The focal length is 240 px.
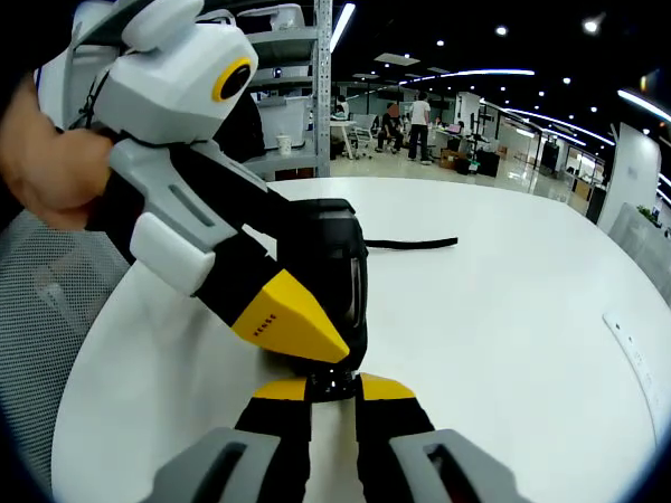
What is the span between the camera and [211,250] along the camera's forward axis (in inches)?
2.93

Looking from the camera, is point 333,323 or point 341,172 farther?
point 341,172

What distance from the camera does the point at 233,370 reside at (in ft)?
0.417

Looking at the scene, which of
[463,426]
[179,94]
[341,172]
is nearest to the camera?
[179,94]

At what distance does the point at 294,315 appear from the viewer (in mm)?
86

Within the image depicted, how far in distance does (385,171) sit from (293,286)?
3.756 metres

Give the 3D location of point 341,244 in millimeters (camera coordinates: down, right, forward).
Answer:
(-3, 3, 108)

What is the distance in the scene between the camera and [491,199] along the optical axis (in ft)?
1.396

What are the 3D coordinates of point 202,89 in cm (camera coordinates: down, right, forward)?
(-7.3, -5.9, 7.5)

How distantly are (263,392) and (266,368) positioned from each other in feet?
0.184

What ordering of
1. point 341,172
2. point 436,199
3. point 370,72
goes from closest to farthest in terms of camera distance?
point 436,199 → point 341,172 → point 370,72

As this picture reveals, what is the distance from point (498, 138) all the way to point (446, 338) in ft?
21.983

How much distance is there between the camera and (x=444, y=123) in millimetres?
4908

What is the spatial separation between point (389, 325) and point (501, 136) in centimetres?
672.5

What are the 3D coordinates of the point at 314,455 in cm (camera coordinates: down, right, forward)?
(10.3, -1.1, 8.6)

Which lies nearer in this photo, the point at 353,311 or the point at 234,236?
the point at 234,236

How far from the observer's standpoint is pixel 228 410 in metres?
0.103

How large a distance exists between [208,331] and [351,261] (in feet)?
0.409

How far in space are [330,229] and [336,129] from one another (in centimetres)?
445.4

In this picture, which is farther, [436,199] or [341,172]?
[341,172]

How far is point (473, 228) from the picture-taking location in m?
0.300

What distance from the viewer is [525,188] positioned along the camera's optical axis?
3.469m

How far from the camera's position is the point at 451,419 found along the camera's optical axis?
9.8 centimetres
